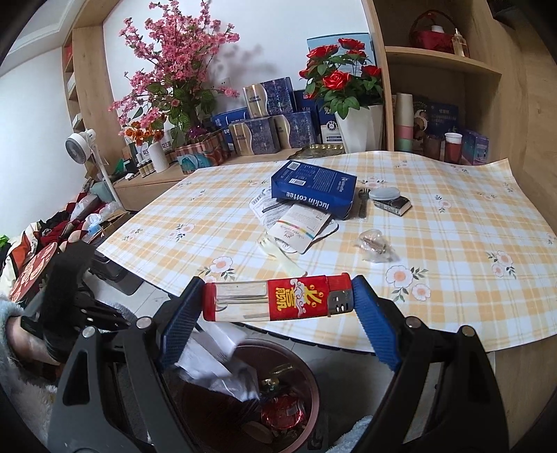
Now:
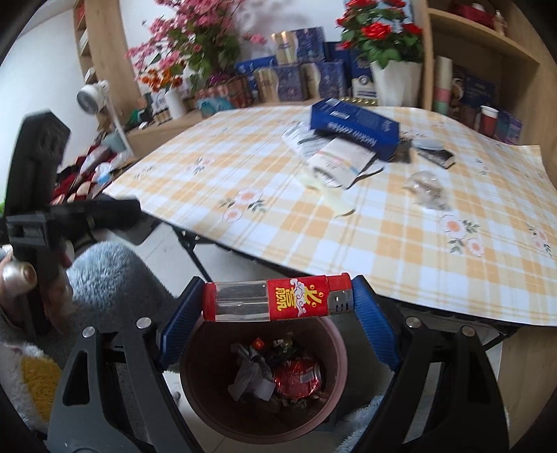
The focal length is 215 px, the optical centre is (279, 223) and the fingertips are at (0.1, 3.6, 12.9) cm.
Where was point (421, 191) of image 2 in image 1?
[368, 248]
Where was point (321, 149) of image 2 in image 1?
[281, 218]
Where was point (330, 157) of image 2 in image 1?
[288, 225]
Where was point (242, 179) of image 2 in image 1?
[217, 247]
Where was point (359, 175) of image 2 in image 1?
[314, 238]
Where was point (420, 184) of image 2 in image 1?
[367, 242]
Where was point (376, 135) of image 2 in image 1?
[329, 199]
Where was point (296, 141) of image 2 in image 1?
[260, 209]
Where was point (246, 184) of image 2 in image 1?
[220, 253]
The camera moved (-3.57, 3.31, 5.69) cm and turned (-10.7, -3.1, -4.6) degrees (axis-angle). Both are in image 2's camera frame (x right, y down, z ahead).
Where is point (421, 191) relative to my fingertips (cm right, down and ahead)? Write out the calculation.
In image 1: (368, 248)
Lens distortion: too large to triangulate
Depth by eye ≈ 21.5 cm
Right of the camera ≈ 17.1 cm
Down from the camera ≈ -3.9 cm
Offset = (right, down, depth) − fingertips = (17.1, -3.9, 21.5) − (0.1, 3.6, 12.9) = (17.0, -7.5, 8.6) cm
Between the fingers? no
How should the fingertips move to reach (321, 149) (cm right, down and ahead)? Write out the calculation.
In image 1: (281, 218)
Lens distortion: too large to triangulate
Depth by eye ≈ 29.8 cm
Right of the camera ≈ 6.3 cm
Down from the camera ≈ -10.8 cm
Offset = (right, down, depth) − fingertips = (6.3, -10.8, 29.8) − (0.1, 3.6, 12.9) = (6.2, -14.4, 16.9) cm
Between the fingers? no
